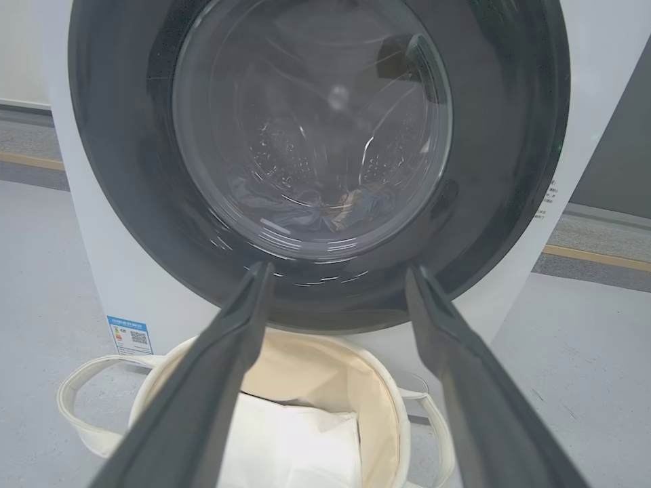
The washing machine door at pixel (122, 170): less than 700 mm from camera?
yes
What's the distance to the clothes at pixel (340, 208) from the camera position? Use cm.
45.8
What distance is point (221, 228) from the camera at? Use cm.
43.4
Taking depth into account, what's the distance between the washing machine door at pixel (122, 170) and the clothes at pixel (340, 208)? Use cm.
26.3
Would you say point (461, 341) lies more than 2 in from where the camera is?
yes
